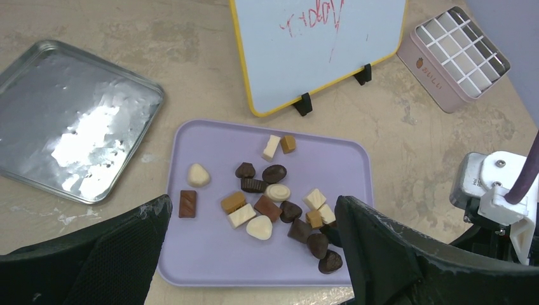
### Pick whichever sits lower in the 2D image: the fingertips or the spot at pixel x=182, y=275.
In the 2D image, the spot at pixel x=182, y=275 appears lower than the fingertips.

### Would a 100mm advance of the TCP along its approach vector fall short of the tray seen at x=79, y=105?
Yes

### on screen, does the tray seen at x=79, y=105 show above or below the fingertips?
The tray seen at x=79, y=105 appears above the fingertips in the picture.

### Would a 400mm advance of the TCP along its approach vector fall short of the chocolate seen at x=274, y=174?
No

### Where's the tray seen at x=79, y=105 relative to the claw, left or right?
The answer is left.

